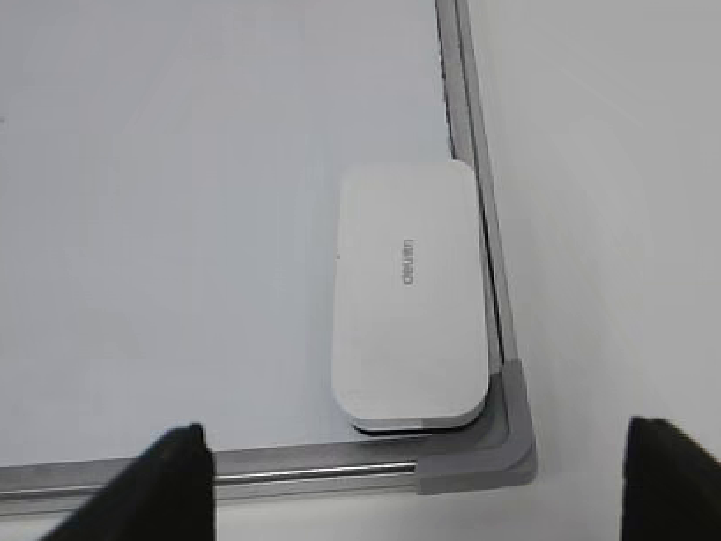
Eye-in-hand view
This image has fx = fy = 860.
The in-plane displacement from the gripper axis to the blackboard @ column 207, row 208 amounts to 9.4 cm left and 5.9 cm down.
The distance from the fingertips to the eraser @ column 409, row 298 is 22.7 cm.
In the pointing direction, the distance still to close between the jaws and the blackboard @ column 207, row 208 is 30.0 cm.
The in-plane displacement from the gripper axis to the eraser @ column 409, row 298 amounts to 0.2 cm right and 7.0 cm down.
